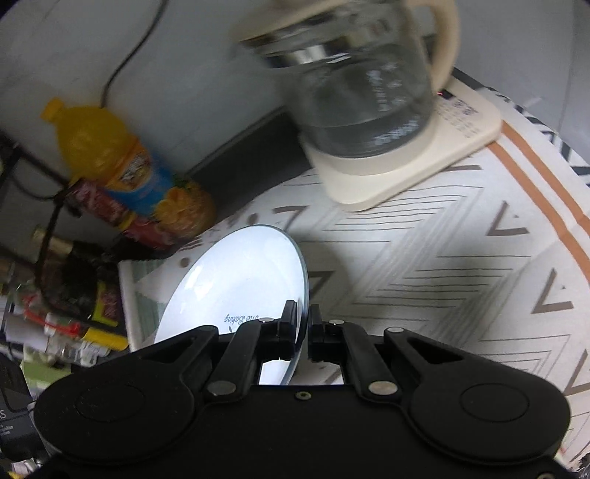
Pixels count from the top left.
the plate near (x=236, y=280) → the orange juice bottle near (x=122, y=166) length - 199 millimetres
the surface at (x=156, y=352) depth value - 71 millimetres
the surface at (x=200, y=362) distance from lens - 71 millimetres
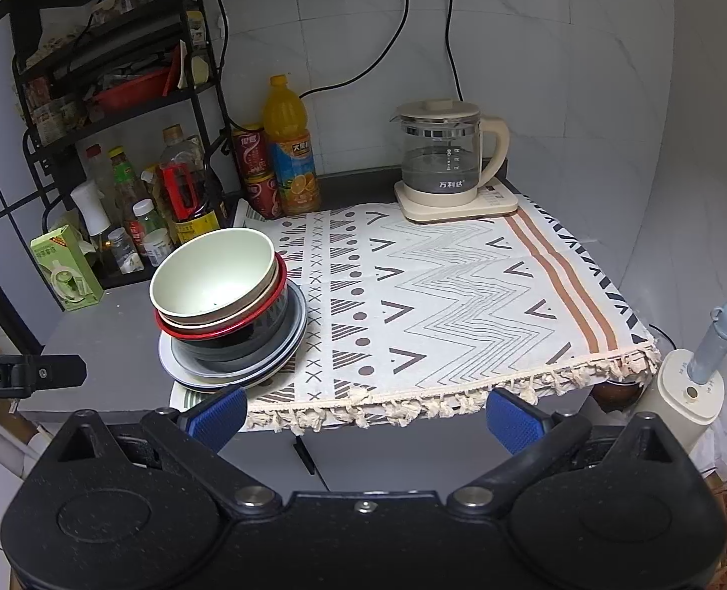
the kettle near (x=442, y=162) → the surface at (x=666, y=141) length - 794 millimetres
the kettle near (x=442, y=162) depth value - 591 millimetres
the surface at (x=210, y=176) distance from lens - 531 millimetres
